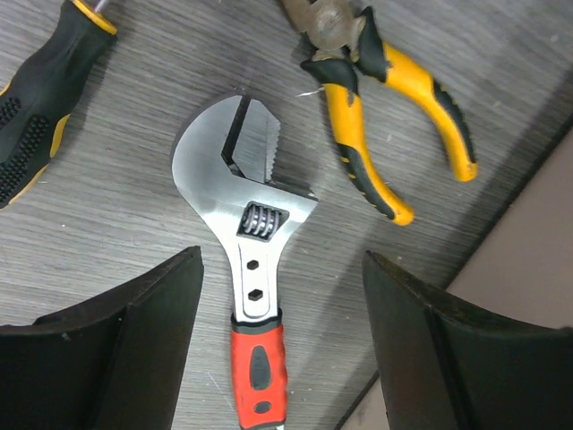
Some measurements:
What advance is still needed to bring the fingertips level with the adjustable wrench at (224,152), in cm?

3.0 centimetres

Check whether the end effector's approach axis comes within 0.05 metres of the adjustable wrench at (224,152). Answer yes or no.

Yes

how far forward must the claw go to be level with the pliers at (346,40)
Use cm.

5.5 centimetres

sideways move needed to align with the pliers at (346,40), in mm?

25 millimetres right

